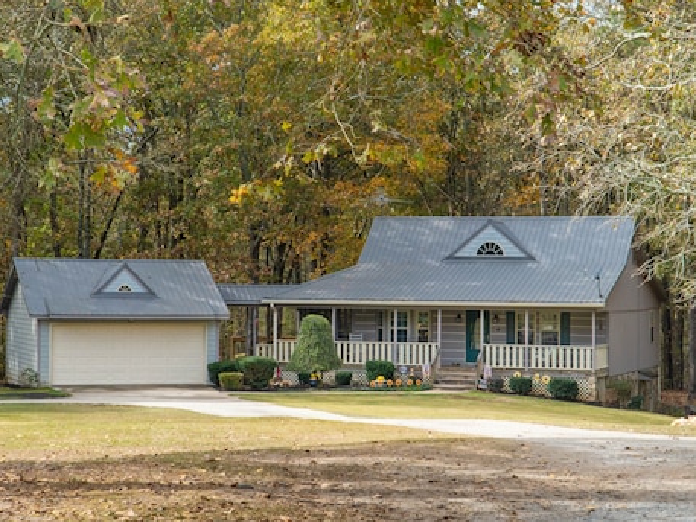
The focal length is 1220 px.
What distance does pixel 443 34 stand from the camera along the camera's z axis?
26.5 feet

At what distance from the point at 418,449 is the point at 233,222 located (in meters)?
27.8

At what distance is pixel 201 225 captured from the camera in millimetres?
43308

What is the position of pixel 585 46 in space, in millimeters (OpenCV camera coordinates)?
(3514, -3177, 18024)

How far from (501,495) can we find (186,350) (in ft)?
78.1

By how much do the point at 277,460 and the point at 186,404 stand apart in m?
13.2

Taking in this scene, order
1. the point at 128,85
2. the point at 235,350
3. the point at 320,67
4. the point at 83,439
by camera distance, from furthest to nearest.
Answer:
the point at 235,350 > the point at 320,67 > the point at 83,439 > the point at 128,85

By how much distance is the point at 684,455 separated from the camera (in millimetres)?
15507

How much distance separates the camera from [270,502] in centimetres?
1033

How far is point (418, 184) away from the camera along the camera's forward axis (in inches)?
1832

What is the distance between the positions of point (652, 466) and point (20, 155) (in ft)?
27.2

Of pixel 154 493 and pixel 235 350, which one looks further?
pixel 235 350

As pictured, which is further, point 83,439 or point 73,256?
point 73,256

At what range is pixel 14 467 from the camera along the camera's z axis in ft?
40.2

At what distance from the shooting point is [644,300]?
40.5 meters

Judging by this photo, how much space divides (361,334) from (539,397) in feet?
23.2

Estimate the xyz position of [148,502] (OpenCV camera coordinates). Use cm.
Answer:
(-162, 196, 990)

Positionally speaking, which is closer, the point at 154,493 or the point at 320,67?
the point at 154,493

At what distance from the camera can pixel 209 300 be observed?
114ft

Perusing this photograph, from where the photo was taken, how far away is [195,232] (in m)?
43.6

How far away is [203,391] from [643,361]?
51.1ft

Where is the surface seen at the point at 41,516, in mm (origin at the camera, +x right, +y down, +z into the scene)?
(-2284, 1909, 9100)

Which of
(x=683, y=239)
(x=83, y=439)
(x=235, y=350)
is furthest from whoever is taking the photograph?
(x=235, y=350)
